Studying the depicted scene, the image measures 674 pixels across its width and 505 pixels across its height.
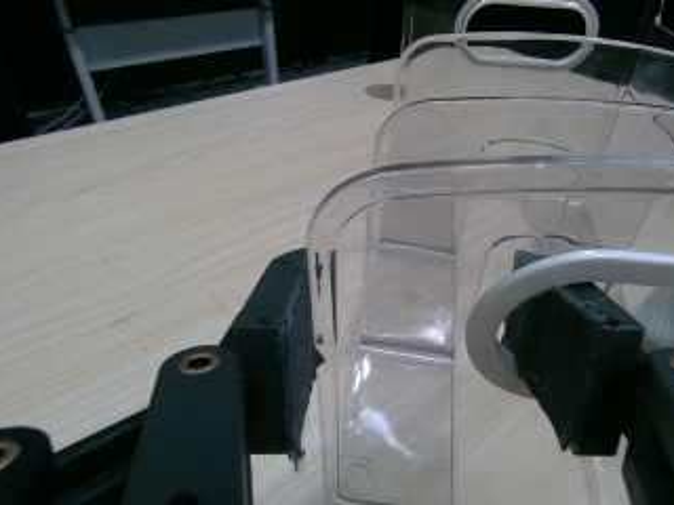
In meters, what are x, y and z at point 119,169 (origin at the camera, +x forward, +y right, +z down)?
(0.367, -0.167, -0.064)

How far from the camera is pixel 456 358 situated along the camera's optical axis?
0.21 metres

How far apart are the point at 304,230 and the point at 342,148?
4.73 inches

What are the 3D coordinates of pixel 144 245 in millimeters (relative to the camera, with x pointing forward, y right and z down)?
(292, -118, -5)

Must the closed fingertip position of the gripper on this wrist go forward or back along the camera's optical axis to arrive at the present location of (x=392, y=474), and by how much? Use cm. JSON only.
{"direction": "forward", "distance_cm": 6.5}

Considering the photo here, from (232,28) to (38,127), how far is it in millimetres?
842

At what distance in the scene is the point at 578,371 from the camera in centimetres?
6.9

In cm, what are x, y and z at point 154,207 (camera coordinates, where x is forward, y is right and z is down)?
(32.5, -12.4, -3.1)

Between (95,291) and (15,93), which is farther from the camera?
(15,93)

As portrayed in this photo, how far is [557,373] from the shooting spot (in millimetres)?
77

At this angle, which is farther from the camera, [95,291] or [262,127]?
[262,127]

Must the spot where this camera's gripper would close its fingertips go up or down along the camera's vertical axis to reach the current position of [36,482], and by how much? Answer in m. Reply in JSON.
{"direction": "down", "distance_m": 0.017}

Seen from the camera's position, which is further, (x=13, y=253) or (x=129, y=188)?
(x=129, y=188)

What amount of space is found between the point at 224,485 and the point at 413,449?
0.511 feet

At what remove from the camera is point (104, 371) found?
0.22 m

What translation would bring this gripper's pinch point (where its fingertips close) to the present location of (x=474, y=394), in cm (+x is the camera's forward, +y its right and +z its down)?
(9.1, 4.4, 5.7)

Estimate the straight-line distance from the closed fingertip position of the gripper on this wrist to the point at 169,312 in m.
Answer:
0.17

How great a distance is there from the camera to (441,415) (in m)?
0.20

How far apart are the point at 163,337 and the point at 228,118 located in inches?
10.46

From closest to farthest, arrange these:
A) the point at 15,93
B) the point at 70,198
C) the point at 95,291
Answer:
the point at 95,291, the point at 70,198, the point at 15,93

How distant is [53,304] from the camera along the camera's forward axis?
254mm

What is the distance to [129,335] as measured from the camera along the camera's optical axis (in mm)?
236

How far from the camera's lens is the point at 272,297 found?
0.08m

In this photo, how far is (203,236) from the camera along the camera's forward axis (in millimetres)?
299

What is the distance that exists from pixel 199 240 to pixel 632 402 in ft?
0.88

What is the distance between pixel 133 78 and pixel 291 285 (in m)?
2.29

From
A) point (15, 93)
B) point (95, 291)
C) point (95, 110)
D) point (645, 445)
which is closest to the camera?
point (645, 445)
